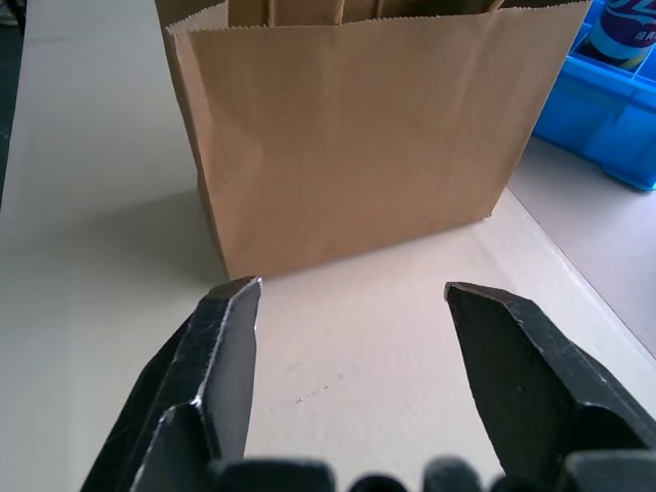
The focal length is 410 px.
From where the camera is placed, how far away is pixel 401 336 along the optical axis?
250mm

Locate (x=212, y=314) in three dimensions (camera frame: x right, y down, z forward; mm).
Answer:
(-20, 12, 73)

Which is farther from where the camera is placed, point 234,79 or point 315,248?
point 315,248

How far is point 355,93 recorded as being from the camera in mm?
196

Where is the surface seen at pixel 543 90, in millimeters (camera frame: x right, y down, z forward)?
(137, -96, 248)

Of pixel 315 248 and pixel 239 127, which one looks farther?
pixel 315 248

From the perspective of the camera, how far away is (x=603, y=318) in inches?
10.40

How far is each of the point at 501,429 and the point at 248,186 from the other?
0.166 meters

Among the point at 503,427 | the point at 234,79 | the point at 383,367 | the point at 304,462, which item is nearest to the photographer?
the point at 304,462

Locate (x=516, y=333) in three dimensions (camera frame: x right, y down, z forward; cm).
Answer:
(3.4, 1.6, 7.1)

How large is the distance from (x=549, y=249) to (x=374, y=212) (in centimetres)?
14.7

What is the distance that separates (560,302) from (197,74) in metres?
0.262

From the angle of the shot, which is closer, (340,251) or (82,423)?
(82,423)

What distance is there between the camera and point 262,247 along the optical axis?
0.245 metres

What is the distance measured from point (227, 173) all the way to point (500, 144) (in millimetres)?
181

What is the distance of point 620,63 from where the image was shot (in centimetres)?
38.4

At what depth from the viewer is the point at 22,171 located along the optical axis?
0.323 m

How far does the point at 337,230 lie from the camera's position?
0.854 ft

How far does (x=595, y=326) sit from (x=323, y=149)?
8.28 inches

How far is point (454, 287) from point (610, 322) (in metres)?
0.226

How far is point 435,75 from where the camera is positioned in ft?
0.681

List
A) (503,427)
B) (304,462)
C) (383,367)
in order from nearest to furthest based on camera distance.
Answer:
1. (304,462)
2. (503,427)
3. (383,367)

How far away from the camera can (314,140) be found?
0.206 metres
